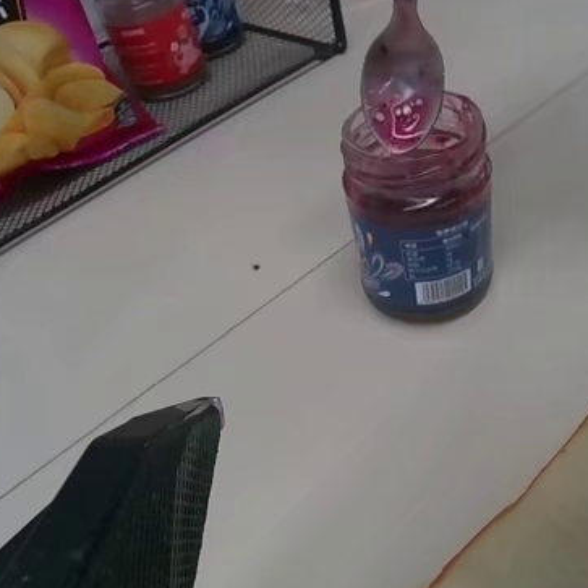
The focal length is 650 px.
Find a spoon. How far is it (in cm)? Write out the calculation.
Pixel: (402, 68)
Opposite edges: (365, 60), (443, 60)
Apparent size = 443 - 365 = 78 px
Real size ≈ 2.6 cm
Depth = focal length × real size / apparent size = 650 × 2.6 / 78 = 21.7 cm
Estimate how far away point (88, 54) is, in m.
0.354
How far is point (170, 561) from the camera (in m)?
0.078
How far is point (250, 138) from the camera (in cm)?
40.2
